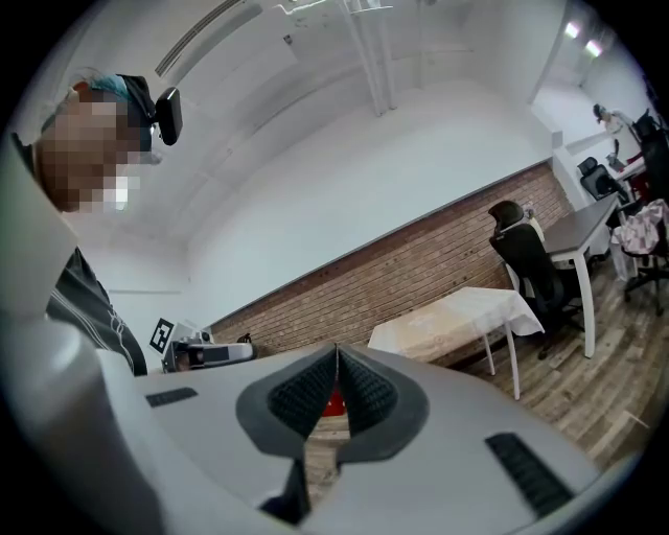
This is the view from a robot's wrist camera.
### What's the spatial distance between pixel (352, 130) and the tablecloth at (455, 319)?
approximately 210 centimetres

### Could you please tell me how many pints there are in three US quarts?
There are six US pints in three US quarts.

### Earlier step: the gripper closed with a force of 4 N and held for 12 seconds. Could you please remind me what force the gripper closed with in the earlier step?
A force of 4 N

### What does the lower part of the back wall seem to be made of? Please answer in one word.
Brick

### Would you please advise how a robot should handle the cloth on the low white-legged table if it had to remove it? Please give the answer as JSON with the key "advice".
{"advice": "Clear anything off the top first, then pinch the cloth by an edge and lift it slowly so it doesn't snag or tip the table."}

### please estimate depth for the tablecloth at (455, 319)
approximately 64 centimetres

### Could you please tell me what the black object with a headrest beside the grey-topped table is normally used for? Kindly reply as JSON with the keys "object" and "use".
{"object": "office chair", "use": "sitting on, usually while working at a desk"}

